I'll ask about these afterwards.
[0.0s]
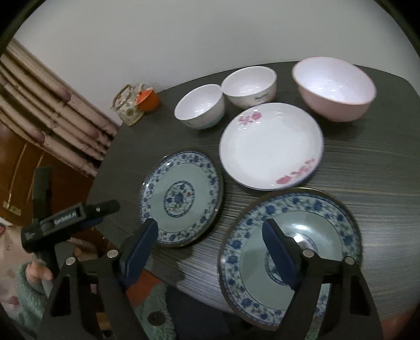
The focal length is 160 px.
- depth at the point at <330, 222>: 15.5 cm
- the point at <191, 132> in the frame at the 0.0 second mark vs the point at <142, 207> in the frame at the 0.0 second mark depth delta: 5.1 cm
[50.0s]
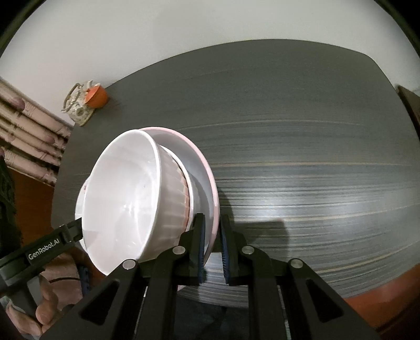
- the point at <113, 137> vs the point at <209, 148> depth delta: 9.6 cm
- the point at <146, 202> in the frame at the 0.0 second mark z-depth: 31.7 cm
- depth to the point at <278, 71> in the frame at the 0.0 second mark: 32.5 cm
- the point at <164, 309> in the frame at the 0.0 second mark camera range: 20.2 cm
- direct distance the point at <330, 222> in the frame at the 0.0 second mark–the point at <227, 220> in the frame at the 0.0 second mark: 14.8 cm
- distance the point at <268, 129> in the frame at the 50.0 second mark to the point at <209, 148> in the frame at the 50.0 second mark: 8.8 cm
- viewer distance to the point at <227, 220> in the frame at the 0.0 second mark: 23.7 cm
